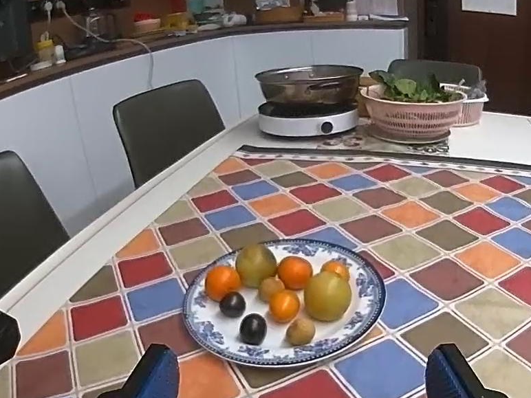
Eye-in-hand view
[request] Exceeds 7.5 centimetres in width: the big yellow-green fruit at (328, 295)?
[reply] No.
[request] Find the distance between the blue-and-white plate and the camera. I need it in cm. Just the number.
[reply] 41.1
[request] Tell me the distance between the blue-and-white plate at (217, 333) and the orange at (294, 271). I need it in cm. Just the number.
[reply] 11.0
